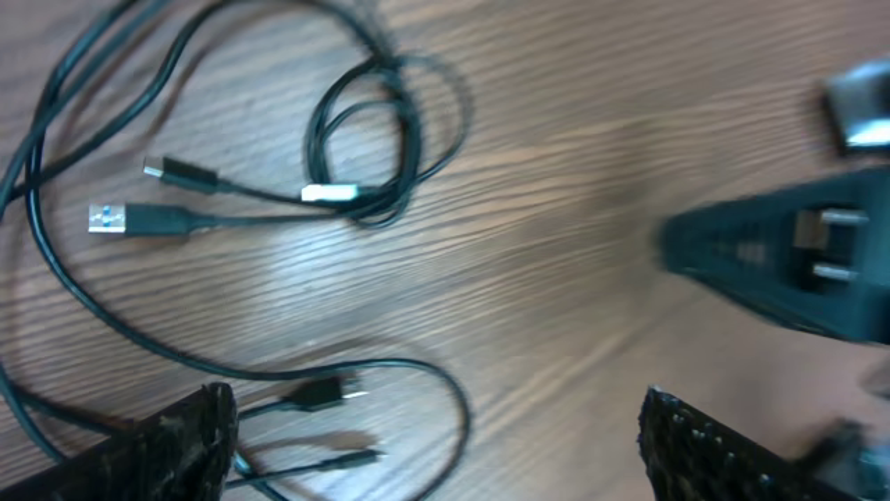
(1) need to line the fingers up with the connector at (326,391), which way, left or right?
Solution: left
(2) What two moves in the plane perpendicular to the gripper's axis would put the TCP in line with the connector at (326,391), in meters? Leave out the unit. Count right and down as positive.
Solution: [-0.071, 0.122]
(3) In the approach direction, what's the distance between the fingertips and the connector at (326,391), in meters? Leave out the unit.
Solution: 0.134
